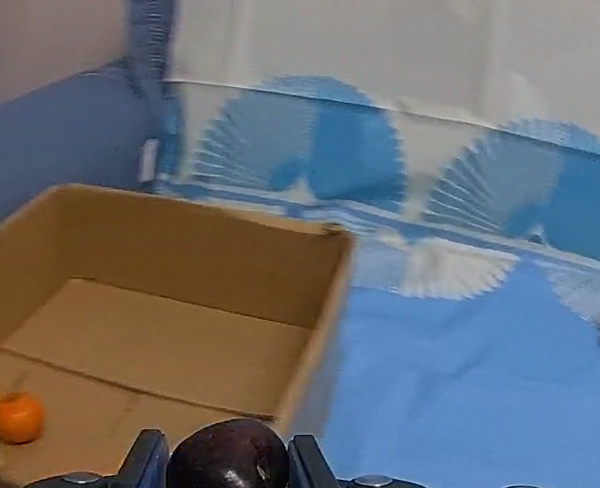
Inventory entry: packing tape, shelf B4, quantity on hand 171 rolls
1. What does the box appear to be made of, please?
Brown cardboard
2. pixel (414, 248) or the dark plum at (227, 473) nearer to camera
Return JSON.
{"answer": "dark plum at (227, 473)"}
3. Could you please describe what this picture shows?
A gripper holds a dark, shiny, rounded item near an open brown box with a small orange item inside, on a blue surface in front of fabric with a blue and white shell-like pattern.
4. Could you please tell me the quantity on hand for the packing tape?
171 rolls
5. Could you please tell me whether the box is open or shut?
The box is open at the top.
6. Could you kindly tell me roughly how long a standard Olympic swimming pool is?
A standard Olympic swimming pool is 50 metres long.
